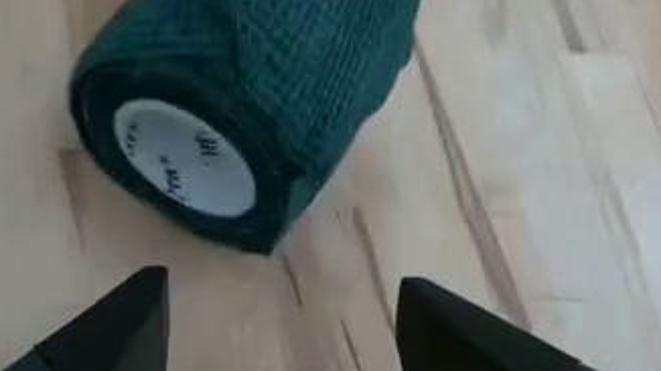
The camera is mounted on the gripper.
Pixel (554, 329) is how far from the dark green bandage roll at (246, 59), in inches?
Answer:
about 5.0in
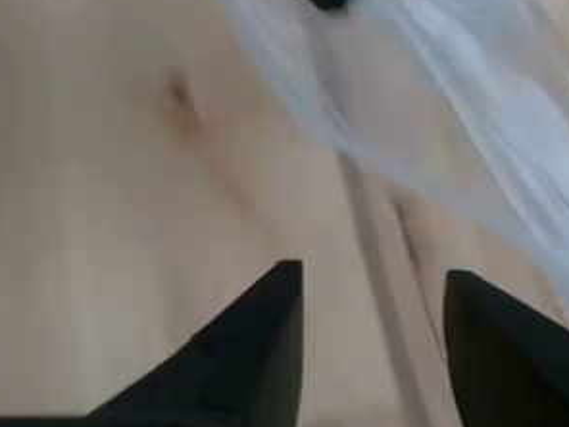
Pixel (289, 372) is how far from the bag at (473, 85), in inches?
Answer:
about 7.3in
